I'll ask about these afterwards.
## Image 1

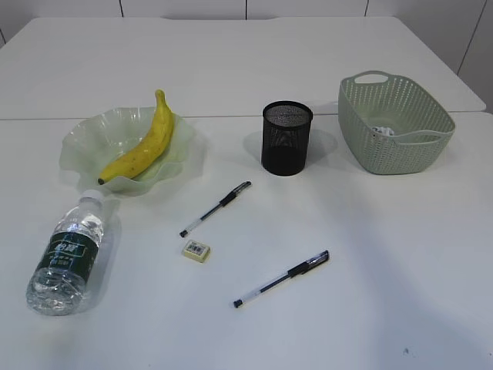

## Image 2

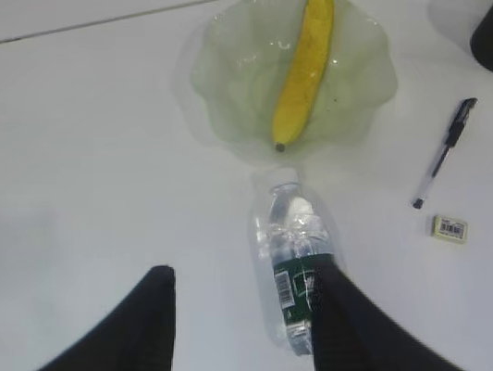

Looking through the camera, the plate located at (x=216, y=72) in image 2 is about 20.5 inches away.
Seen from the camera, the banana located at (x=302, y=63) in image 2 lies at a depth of 20.1 inches.
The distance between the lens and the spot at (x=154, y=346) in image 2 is 3.8 inches.
